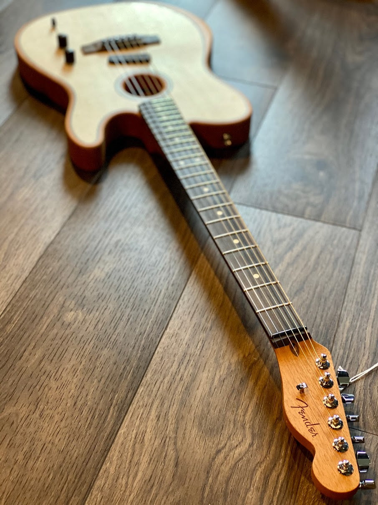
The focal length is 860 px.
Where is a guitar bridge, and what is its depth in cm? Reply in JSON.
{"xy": [119, 43], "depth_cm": 134.7}
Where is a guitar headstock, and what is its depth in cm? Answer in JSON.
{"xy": [320, 417], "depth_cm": 94.0}
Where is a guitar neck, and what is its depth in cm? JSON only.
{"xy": [222, 222], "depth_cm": 109.9}
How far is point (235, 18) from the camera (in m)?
1.517
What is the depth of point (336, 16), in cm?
153.0
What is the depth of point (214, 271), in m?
1.119
